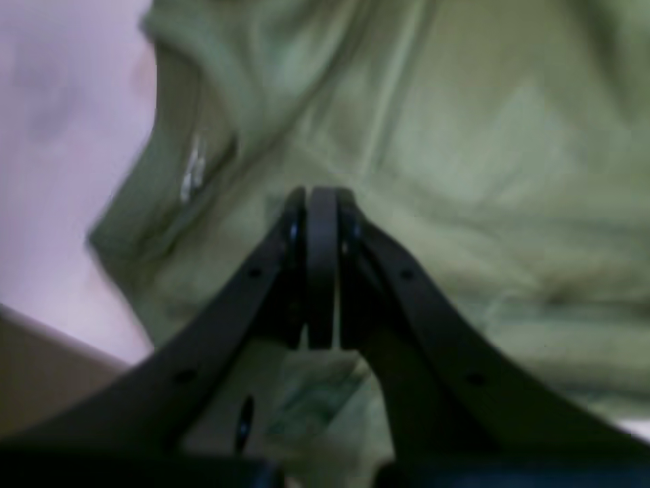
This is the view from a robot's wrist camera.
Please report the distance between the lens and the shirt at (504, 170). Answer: About 19.8 cm from the camera.
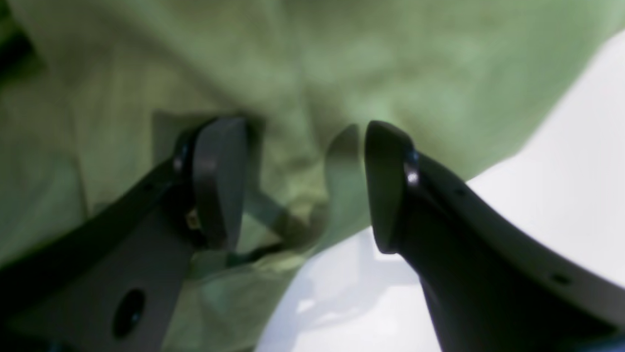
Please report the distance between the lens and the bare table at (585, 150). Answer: About 15.3 cm from the camera.
